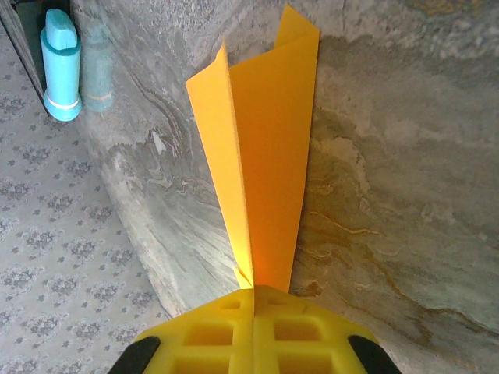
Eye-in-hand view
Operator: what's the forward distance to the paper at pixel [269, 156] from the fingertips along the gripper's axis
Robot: ~2.5 cm
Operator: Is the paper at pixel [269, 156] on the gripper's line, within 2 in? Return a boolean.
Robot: true
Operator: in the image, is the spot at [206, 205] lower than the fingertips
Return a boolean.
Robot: false
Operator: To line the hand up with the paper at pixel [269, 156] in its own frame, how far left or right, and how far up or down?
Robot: right 0.5 cm / up 3.9 cm
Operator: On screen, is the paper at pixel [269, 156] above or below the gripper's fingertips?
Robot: above
